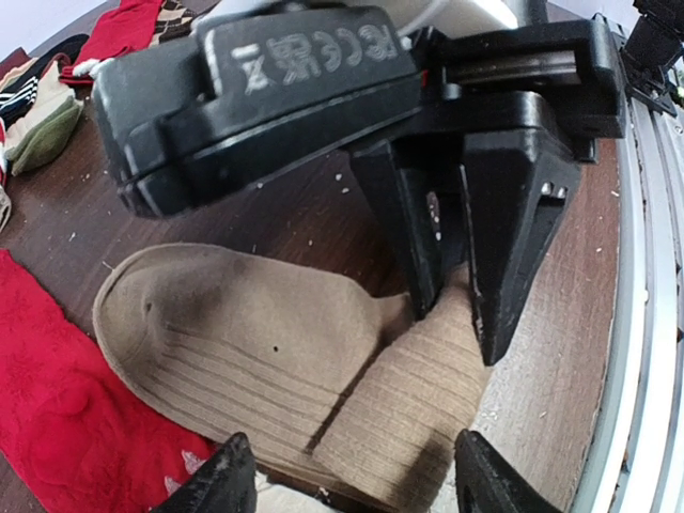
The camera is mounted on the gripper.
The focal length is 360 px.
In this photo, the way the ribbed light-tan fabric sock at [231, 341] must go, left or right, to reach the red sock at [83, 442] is left.
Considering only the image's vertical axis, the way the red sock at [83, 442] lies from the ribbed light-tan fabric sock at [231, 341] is down.
